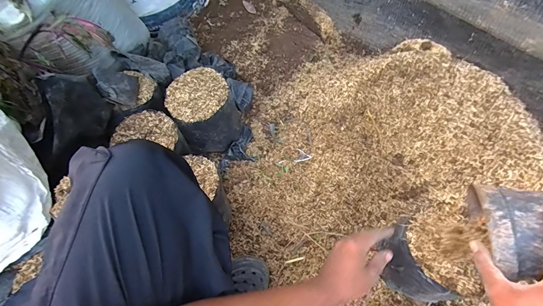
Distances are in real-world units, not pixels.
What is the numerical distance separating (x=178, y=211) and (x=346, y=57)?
2.800 feet

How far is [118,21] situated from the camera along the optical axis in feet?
2.800

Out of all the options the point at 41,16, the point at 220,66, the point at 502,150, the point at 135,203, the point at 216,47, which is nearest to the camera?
the point at 135,203

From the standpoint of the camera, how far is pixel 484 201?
0.377m

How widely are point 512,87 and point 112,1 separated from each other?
114.6 cm

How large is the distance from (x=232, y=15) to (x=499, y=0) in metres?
0.864

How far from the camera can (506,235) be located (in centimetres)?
35.3

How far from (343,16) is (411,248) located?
848 millimetres

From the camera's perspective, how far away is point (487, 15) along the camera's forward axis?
2.411ft

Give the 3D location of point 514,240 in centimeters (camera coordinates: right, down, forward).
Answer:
(27.8, 10.1, 35.1)

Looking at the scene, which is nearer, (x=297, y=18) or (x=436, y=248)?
(x=436, y=248)

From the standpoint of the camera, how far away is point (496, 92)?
2.667ft

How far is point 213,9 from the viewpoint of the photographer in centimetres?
120.8

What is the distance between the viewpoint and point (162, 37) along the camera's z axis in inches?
39.22

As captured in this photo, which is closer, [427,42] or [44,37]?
[44,37]

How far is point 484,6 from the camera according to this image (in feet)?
2.394

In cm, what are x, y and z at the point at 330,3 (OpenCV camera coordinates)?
(21.3, -54.8, 109.6)

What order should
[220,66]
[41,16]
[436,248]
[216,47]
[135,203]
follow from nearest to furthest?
[135,203]
[436,248]
[41,16]
[220,66]
[216,47]

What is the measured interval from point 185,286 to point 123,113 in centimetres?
49.7

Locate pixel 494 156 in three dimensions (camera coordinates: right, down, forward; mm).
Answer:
(517, 10, 712)

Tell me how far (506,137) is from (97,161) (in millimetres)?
877

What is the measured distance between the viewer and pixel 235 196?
71.9 centimetres

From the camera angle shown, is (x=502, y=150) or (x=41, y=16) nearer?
(x=41, y=16)
